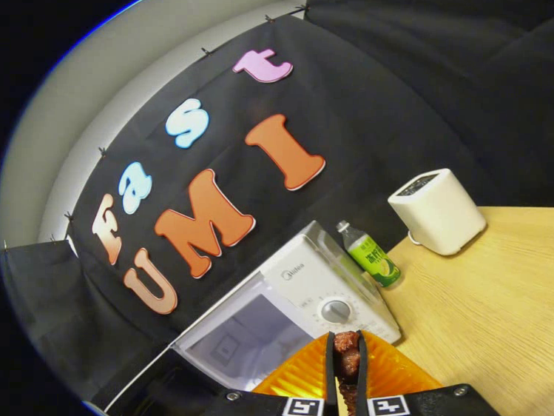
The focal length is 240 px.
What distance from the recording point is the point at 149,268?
89.4cm

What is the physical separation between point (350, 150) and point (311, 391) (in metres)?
0.799

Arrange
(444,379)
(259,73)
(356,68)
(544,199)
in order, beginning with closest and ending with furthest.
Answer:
(444,379), (544,199), (356,68), (259,73)

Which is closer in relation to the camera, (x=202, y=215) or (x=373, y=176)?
(x=373, y=176)

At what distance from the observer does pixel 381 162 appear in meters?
0.735

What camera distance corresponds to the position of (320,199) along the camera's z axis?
2.579 ft

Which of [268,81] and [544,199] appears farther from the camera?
[268,81]

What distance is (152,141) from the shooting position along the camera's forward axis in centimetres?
95.4

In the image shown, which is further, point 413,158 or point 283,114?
point 283,114

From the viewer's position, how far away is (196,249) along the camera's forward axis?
35.49 inches

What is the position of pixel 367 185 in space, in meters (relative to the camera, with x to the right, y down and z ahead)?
(0.298, -0.090, 0.749)

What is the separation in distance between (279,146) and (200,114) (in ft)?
1.344

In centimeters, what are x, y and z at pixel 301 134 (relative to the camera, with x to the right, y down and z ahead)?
(7.4, -29.6, 80.4)

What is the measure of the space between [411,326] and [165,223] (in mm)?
936

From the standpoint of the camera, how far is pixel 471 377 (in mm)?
122

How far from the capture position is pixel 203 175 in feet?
2.881

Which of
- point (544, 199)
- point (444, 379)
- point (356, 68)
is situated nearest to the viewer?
point (444, 379)

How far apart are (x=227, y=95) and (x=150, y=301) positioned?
40.49 inches

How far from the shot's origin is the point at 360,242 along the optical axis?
0.489 meters

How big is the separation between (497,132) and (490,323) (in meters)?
0.697

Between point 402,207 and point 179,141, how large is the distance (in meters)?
0.893

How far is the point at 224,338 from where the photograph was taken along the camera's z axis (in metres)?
0.554

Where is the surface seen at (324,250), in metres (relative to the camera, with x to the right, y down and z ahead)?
(0.071, 0.073, 0.350)
